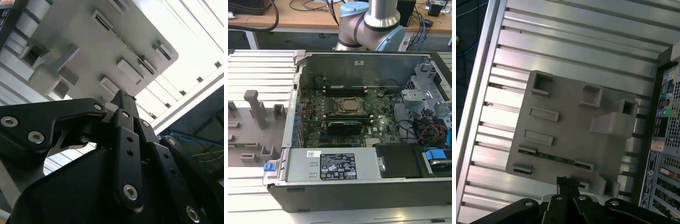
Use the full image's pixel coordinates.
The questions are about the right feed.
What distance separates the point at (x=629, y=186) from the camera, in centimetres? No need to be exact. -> It's 37 cm away.
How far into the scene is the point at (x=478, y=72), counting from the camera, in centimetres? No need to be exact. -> I'd say 36 cm.
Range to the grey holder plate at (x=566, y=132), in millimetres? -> It's roughly 360 mm from the lens.
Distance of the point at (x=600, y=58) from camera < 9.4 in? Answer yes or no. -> no
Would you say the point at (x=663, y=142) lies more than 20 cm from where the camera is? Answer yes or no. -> yes
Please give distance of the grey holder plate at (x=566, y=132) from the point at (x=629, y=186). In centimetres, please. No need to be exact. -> Straight line: 17 cm.
